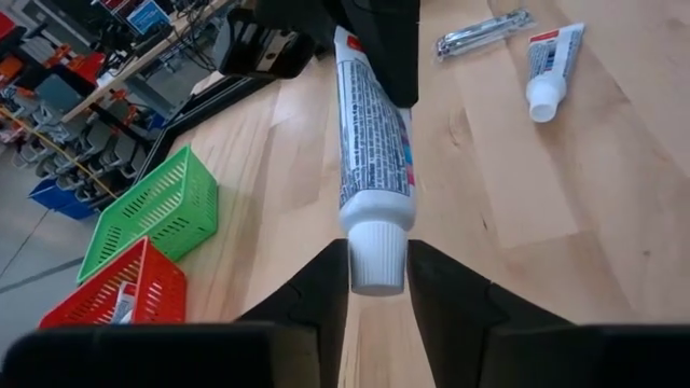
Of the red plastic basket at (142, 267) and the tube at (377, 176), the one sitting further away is the red plastic basket.
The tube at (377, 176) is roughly 24mm across.
